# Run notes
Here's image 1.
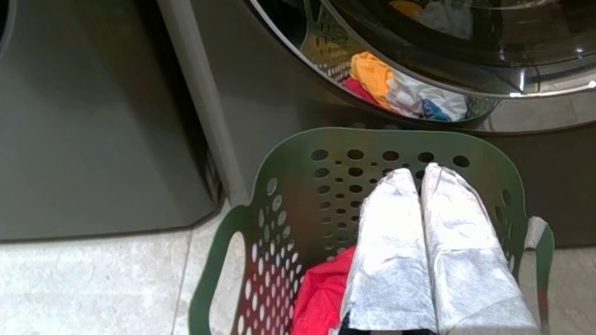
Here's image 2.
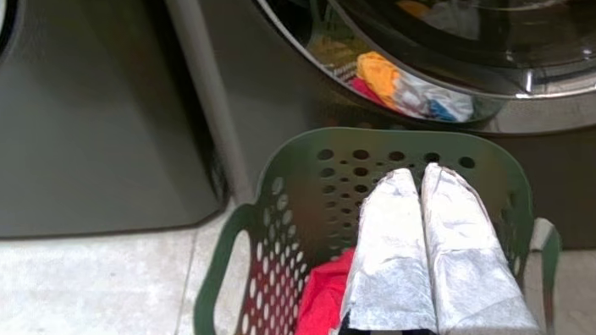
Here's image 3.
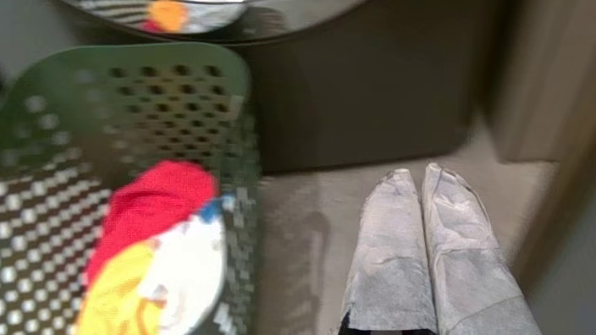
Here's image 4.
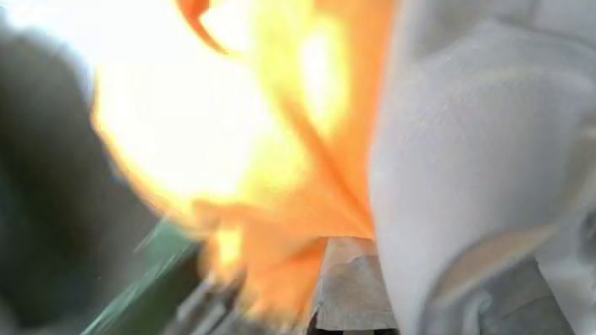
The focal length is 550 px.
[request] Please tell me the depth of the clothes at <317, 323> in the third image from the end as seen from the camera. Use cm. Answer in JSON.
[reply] {"estimate_cm": 68.3}
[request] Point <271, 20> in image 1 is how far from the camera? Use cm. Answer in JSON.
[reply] {"estimate_cm": 49.8}
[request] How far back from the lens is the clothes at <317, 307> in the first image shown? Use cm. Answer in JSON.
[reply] {"estimate_cm": 69.9}
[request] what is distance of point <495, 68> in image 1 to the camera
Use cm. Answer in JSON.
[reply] {"estimate_cm": 50.7}
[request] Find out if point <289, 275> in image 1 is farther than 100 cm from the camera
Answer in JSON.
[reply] {"estimate": false}
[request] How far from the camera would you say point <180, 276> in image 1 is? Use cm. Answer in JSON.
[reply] {"estimate_cm": 83.9}
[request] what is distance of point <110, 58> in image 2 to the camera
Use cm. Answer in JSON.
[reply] {"estimate_cm": 60.1}
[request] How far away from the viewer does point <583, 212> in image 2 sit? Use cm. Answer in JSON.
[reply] {"estimate_cm": 69.7}
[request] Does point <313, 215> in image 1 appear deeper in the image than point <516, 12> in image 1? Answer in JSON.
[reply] {"estimate": true}
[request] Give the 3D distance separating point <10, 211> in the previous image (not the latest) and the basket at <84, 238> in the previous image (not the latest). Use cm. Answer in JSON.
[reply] {"estimate_cm": 14.3}
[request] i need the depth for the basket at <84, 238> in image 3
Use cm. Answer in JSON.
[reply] {"estimate_cm": 77.3}
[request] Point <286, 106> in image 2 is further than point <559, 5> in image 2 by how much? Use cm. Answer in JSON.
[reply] {"estimate_cm": 14.6}
